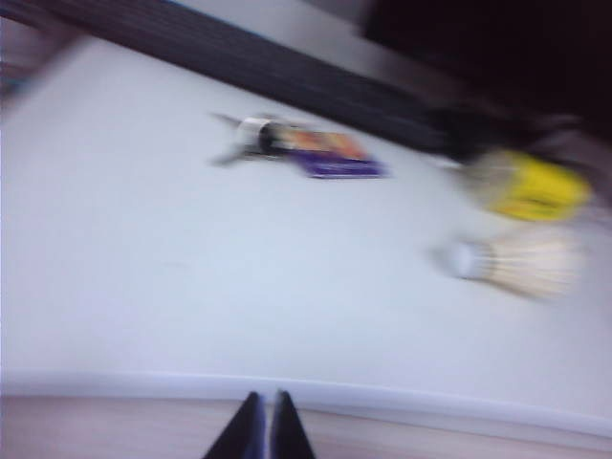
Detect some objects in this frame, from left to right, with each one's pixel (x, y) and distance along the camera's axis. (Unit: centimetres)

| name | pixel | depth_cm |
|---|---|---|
| bunch of keys | [254, 138] | 34.8 |
| white shuttlecock | [543, 261] | 32.3 |

